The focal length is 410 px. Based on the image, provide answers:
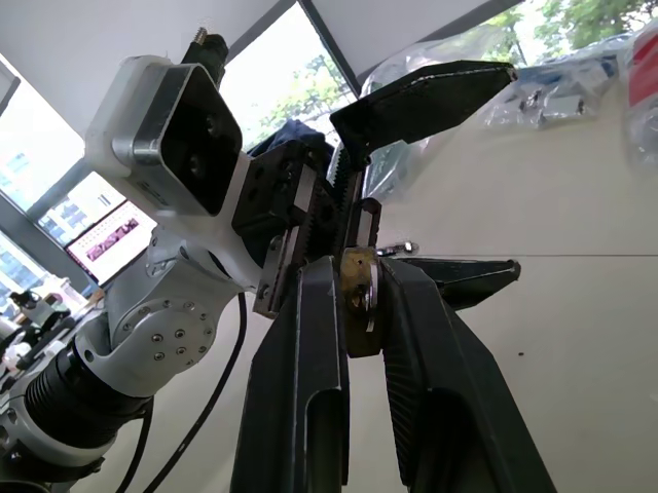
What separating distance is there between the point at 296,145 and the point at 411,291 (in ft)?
0.329

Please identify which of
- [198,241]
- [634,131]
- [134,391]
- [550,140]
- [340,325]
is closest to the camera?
[340,325]

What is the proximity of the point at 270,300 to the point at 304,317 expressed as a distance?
6.7 cm

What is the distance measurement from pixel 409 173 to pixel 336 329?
0.511 m

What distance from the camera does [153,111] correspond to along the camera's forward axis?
0.119 metres

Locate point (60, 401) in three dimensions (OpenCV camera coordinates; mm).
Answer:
(-133, 79, 203)

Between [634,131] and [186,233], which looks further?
[634,131]

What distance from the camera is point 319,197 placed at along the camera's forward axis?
161mm

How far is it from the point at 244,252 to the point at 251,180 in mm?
28

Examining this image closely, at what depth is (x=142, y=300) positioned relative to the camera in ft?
0.650

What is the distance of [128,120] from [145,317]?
0.113 meters

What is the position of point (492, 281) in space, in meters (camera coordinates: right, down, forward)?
(0.055, 0.012, 0.132)

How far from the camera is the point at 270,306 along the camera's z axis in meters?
0.136

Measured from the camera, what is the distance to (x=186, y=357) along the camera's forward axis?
21.3 centimetres

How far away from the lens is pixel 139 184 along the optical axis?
126 mm

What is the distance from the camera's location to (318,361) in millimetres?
62

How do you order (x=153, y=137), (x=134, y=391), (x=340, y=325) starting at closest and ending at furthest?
(x=340, y=325) → (x=153, y=137) → (x=134, y=391)

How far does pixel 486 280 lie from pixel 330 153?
8.3 centimetres

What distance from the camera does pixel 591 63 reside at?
385mm

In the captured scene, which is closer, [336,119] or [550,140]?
[336,119]

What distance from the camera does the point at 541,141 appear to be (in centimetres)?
42.6

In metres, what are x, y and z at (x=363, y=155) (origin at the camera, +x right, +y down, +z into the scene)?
(0.016, -0.037, 0.168)

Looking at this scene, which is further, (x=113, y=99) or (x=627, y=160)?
(x=627, y=160)
